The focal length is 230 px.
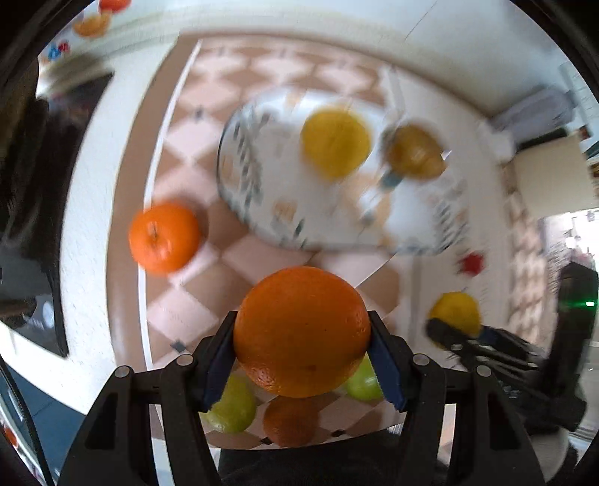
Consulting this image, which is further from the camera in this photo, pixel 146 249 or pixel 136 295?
pixel 136 295

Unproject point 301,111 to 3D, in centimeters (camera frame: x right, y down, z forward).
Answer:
(0.0, -15.2, 21.1)

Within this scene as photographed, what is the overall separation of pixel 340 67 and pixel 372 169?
0.174 m

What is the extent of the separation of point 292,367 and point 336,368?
1.9 centimetres

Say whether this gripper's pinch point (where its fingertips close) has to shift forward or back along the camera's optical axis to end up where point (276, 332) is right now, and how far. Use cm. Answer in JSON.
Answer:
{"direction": "back", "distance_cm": 4.6}

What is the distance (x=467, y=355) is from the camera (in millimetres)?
116

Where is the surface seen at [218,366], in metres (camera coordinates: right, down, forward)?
(-0.032, 0.044, 0.077)

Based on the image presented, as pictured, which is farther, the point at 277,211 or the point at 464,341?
the point at 277,211

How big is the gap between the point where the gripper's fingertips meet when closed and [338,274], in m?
0.104

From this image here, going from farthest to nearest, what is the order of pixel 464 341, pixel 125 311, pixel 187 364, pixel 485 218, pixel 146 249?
pixel 485 218
pixel 125 311
pixel 146 249
pixel 464 341
pixel 187 364

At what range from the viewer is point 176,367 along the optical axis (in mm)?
66

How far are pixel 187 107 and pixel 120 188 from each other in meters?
0.116

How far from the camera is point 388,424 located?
0.767 ft

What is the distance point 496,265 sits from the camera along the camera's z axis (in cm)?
28.8

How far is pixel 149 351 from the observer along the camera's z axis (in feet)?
0.596

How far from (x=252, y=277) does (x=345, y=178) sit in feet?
0.446

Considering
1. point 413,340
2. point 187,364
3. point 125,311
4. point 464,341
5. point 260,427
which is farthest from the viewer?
point 413,340

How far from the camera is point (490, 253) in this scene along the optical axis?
11.20 inches

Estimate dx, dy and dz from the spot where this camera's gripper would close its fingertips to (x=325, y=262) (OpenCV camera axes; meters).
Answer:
(0.024, -0.026, 0.093)

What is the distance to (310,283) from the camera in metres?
0.094

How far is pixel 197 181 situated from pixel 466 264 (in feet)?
1.160

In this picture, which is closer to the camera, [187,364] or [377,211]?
[187,364]

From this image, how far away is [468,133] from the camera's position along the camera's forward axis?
11.48 inches

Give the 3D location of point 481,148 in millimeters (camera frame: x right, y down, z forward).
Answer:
(341, -199, 298)

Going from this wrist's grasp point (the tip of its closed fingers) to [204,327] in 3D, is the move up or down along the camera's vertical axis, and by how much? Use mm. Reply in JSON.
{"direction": "down", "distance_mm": 35}

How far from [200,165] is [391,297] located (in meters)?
0.245

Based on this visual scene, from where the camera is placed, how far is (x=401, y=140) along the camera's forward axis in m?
0.192
